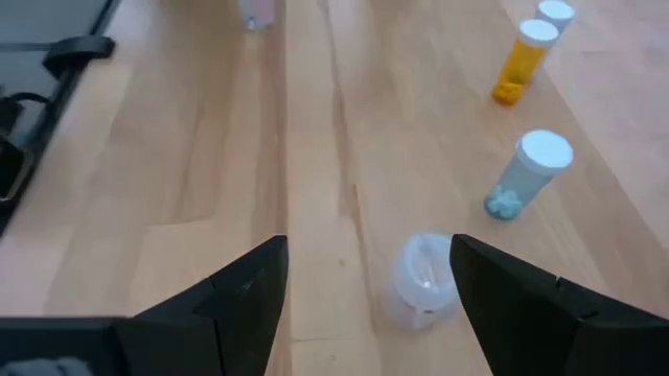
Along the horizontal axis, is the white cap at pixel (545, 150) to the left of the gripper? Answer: No
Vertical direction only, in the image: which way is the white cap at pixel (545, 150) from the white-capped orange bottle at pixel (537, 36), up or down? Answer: down
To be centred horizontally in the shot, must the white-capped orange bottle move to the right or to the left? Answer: left
